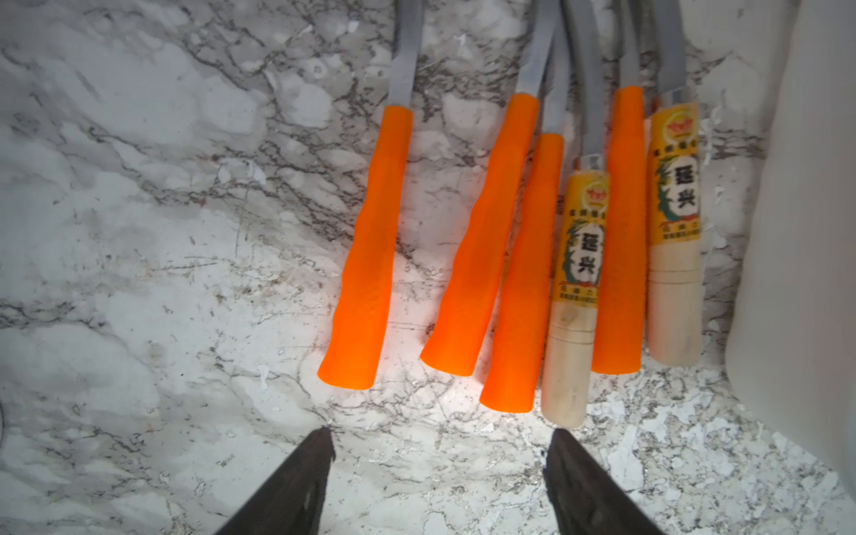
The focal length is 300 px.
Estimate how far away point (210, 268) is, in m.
0.175
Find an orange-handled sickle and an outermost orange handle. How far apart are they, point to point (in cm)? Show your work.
Orange-handled sickle: at (524, 302), depth ≈ 16.4 cm
Outermost orange handle: at (349, 366), depth ≈ 16.3 cm
Offset across the image ≈ 10.1 cm
Depth offset = 16.4 - 16.3 = 0.1 cm
Total distance = √(offset across the image² + depth offset²) = √(10.1² + 0.1²) = 10.1 cm
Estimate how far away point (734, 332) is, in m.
0.174
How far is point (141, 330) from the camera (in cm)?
18.0
